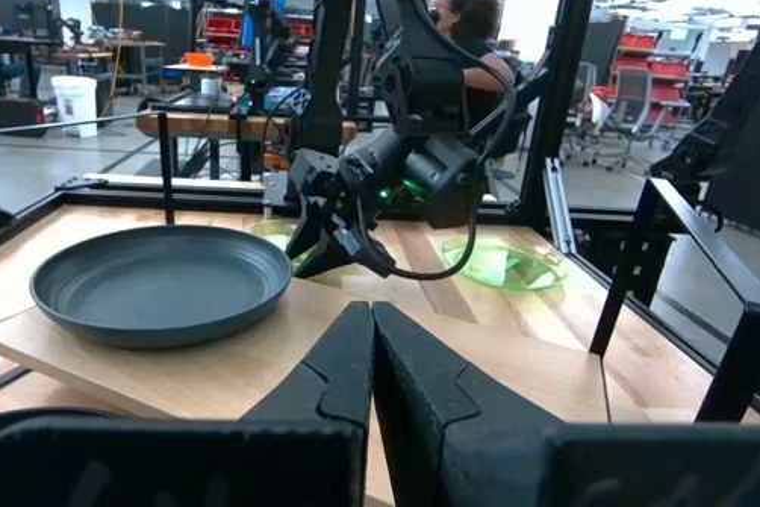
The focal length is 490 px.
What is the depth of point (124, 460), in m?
0.034
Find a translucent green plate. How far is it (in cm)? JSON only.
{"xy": [527, 270], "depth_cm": 64.4}
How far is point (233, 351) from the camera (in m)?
0.347
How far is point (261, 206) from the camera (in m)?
0.791
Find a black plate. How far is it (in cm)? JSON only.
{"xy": [164, 286], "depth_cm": 42.5}
